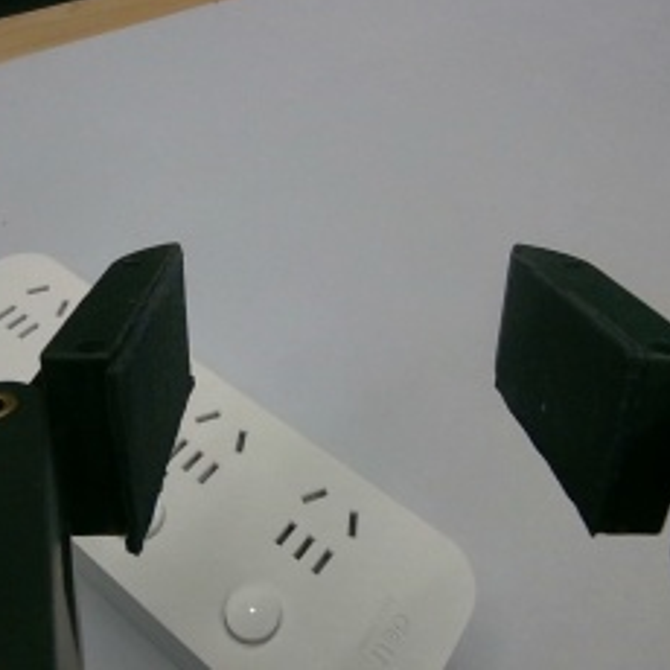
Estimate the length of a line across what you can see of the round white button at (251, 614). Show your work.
Physical size ≈ 1.4 cm
Edges: (225, 614), (281, 614)
Size in pixels = 281 - 225 = 56 px
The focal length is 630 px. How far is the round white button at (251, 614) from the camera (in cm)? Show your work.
Depth = focal length × physical size / size in pixels = 630 × 1.4 / 56 = 15.8 cm
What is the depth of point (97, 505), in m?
0.082
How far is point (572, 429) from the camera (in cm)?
8.9
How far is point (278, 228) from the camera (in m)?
0.307
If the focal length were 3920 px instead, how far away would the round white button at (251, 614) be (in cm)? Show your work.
Depth = focal length × physical size / size in pixels = 3920 × 1.4 / 56 = 98.0 cm
